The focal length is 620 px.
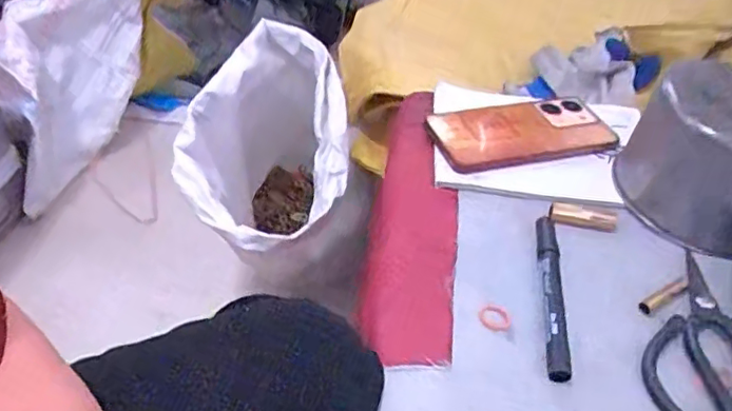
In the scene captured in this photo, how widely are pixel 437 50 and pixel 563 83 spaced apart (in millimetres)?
163

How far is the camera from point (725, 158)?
40.8 cm

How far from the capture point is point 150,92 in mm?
1185

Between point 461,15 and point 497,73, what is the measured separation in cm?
12.1

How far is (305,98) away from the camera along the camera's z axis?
0.78 m

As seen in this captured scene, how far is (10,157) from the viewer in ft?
3.07

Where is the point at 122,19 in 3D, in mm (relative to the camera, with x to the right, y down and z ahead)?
(-397, -304, 1007)

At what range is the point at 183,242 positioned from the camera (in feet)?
3.27

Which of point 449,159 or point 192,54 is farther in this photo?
point 192,54

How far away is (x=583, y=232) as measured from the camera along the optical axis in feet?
1.51

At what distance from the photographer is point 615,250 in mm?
451

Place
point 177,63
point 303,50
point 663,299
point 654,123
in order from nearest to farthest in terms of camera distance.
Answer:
point 663,299 < point 654,123 < point 303,50 < point 177,63

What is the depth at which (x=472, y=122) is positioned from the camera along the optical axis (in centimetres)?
52.2

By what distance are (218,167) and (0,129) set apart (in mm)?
389

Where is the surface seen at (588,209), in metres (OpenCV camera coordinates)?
(0.170, 0.003, 0.471)

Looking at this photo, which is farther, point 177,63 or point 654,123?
point 177,63

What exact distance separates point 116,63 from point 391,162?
731 millimetres

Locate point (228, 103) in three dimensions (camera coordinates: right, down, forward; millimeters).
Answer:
(-165, -122, 737)

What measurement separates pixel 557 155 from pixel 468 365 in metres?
0.22

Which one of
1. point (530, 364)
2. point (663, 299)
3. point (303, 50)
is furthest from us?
point (303, 50)

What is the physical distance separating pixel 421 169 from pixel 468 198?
0.04m

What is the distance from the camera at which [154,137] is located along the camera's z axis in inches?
44.86

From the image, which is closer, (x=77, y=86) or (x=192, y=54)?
(x=77, y=86)
